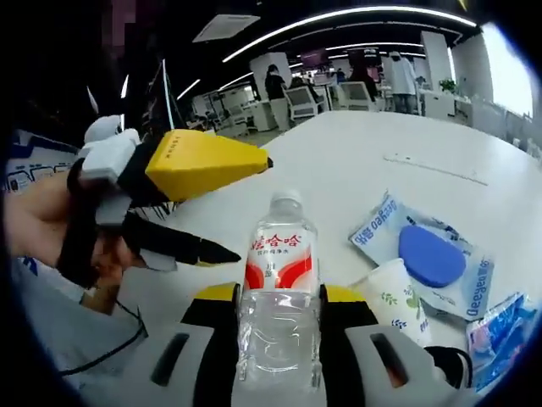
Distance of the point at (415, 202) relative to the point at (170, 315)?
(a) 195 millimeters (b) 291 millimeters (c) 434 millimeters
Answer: c
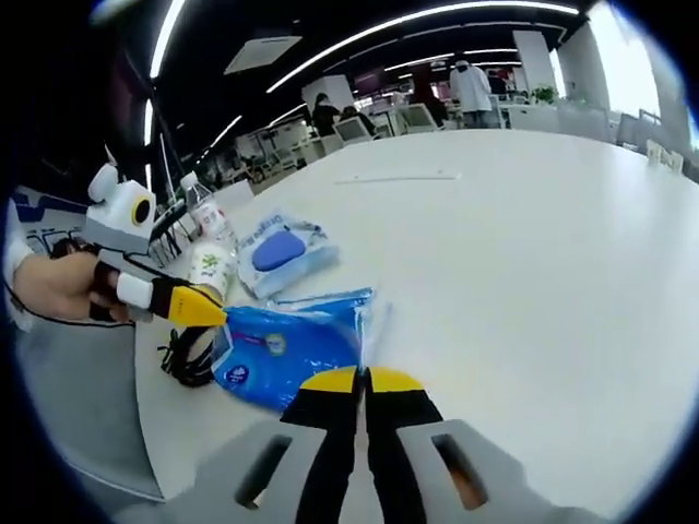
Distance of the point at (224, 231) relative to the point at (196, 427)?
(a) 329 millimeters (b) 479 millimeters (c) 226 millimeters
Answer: a
